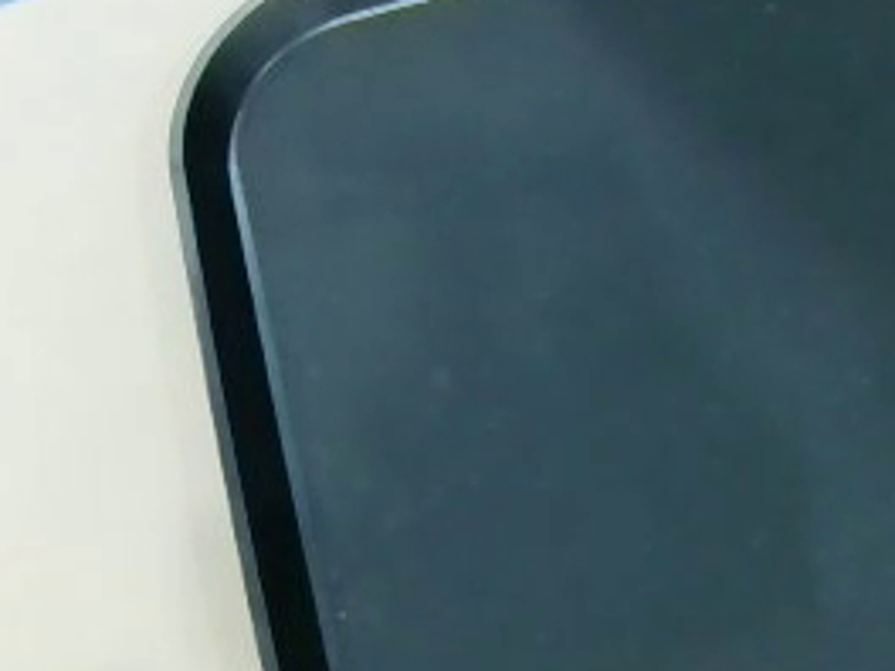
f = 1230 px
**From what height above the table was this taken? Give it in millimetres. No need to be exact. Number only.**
307

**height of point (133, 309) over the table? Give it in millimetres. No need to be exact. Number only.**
0

